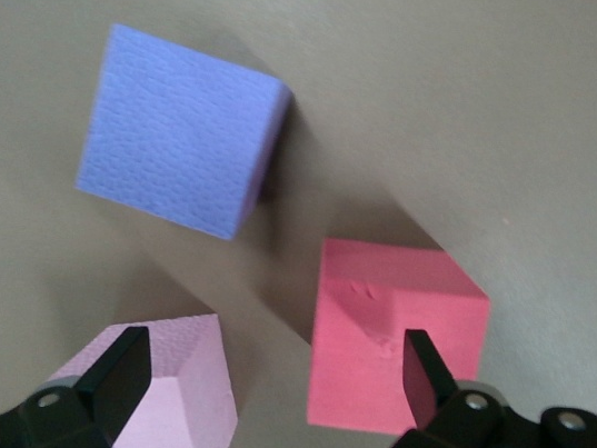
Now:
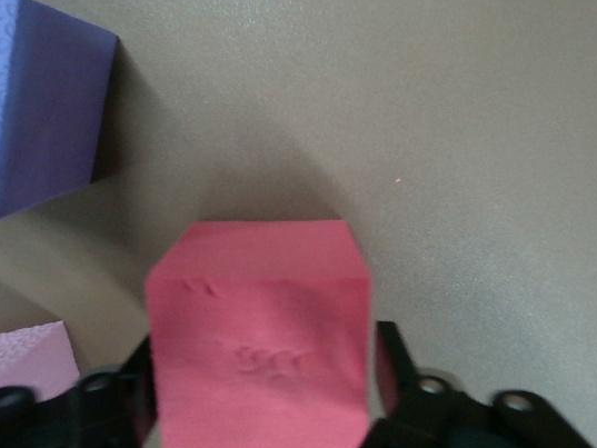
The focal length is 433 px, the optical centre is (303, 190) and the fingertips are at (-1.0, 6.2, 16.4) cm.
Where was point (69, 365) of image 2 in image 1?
[220, 350]
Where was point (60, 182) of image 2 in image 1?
[249, 207]
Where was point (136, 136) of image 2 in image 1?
[293, 170]
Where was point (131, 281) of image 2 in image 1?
[274, 286]
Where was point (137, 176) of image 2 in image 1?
[288, 202]
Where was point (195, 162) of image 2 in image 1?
[328, 194]
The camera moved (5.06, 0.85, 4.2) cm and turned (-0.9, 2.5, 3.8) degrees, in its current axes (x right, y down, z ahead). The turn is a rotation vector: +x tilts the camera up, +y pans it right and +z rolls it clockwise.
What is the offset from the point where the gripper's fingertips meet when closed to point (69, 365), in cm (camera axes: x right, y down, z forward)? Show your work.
Match in image 1: (220, 350)
Lens distortion: small
Corrected for the turn = (220, 350) rotated by (0.9, -2.5, -3.8) degrees = (211, 349)
Disparity in x = 211 - 69 = 142 px
Pixels from centre = 211 - 303 = -92 px
Depth = (focal length · move right - pixels from centre · move ahead) / disparity = (433 · 5.06 - (-92) · 4.2) / 142 = (2190.98 - (-386.4)) / 142 = 2577.38 / 142 = 18.2 cm
Right of the camera ≈ -10.0 cm
Down from the camera ≈ 7.4 cm
From the fingertips = (right, down, depth) - fingertips = (-10.0, 7.4, 18.2) - (-1.0, 6.2, 16.4) = (-9.0, 1.2, 1.8) cm
Between the fingers? no
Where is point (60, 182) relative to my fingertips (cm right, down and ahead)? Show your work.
Match in image 1: (249, 207)
Lens distortion: small
Corrected for the turn = (249, 207) rotated by (0.9, -2.5, -3.8) degrees = (231, 204)
Disparity in x = 231 - 60 = 171 px
Pixels from centre = 231 - 303 = -72 px
Depth = (focal length · move right - pixels from centre · move ahead) / disparity = (433 · 5.06 - (-72) · 4.2) / 171 = (2190.98 - (-302.4)) / 171 = 2493.38 / 171 = 14.6 cm
Right of the camera = (x - centre x) · depth / focal length = (60 - 303) · 14.6 / 433 = -8.2 cm
Down from the camera = (y - centre y) · depth / focal length = (182 - 190) · 14.6 / 433 = -0.3 cm
From the fingertips = (right, down, depth) - fingertips = (-8.2, -0.3, 14.6) - (-1.0, 6.2, 16.4) = (-7.2, -6.5, -1.8) cm
Between the fingers? no
